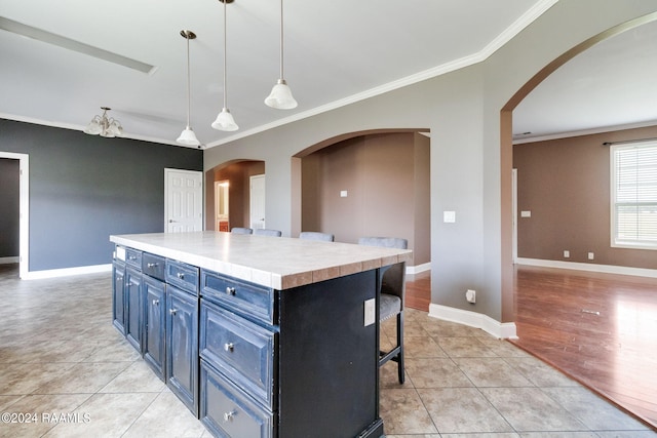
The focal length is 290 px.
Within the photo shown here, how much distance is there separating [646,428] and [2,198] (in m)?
10.2

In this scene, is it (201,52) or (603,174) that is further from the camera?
(603,174)

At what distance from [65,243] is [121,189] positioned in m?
1.32

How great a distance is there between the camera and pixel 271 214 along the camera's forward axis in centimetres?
506

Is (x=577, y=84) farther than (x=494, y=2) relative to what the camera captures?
Yes

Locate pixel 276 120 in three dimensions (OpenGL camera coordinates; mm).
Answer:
(-873, 1660, -4926)

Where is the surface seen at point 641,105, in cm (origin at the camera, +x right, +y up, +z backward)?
(450, 164, -421)

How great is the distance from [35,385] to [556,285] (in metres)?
6.07

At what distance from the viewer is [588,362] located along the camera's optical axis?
2.22m

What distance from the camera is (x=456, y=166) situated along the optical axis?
9.82 ft

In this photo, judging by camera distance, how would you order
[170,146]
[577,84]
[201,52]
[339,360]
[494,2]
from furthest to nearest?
1. [170,146]
2. [577,84]
3. [201,52]
4. [494,2]
5. [339,360]

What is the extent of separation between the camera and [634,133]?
5.20 metres

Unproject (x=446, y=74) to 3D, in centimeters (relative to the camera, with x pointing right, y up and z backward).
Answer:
(123, 151, -305)

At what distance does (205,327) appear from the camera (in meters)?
1.44

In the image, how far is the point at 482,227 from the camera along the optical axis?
9.22ft

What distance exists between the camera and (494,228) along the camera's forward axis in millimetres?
2691

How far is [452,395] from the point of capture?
184 centimetres

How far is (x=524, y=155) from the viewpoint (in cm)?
636

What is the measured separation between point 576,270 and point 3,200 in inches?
476

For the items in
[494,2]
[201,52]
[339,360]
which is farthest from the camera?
[201,52]

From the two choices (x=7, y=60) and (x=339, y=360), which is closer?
(x=339, y=360)

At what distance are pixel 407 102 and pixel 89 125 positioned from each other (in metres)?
3.97

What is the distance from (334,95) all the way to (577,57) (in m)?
2.60
